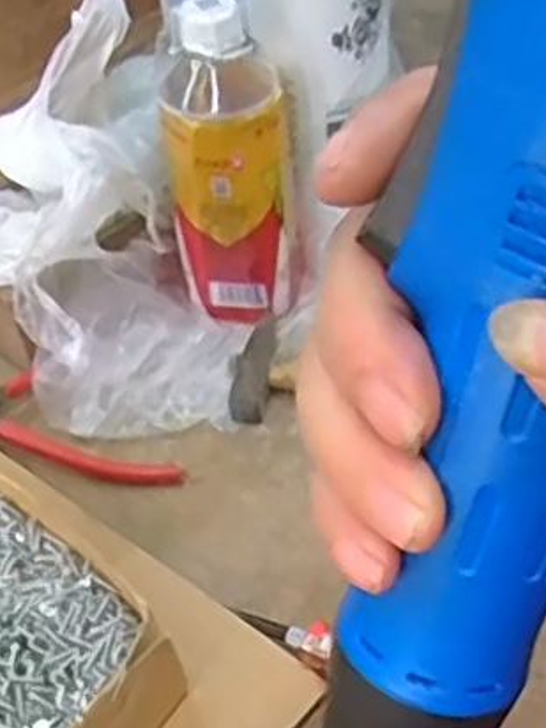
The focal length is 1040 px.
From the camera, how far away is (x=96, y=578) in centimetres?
44.0

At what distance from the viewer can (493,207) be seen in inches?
5.93

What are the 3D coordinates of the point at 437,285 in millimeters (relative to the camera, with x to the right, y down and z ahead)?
(26, -12, 161)

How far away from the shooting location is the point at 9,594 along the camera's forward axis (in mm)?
447

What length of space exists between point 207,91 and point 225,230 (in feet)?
0.246

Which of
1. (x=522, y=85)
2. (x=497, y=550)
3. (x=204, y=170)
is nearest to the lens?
(x=522, y=85)

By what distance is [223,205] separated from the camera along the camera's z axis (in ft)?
1.850

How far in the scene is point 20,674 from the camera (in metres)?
0.422

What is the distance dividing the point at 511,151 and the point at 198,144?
41.0cm

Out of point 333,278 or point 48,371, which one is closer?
point 333,278

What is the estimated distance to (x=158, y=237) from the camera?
598 mm

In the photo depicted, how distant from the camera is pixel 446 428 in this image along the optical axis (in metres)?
0.165

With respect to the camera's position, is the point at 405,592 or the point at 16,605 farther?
the point at 16,605

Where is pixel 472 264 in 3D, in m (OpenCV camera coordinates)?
(0.030, -0.015, 0.155)

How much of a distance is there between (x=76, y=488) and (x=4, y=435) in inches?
2.10

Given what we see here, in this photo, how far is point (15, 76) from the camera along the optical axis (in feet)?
2.033

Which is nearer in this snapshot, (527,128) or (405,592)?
(527,128)

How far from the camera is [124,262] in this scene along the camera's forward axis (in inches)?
23.10

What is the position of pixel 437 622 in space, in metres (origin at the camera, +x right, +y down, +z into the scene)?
(0.029, 0.045, 0.179)

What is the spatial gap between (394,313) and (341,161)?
0.084 feet

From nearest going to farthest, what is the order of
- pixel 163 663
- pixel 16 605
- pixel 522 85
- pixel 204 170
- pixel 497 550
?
1. pixel 522 85
2. pixel 497 550
3. pixel 163 663
4. pixel 16 605
5. pixel 204 170

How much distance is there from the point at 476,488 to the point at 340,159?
0.056 m

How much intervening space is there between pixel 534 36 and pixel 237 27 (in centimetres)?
40.2
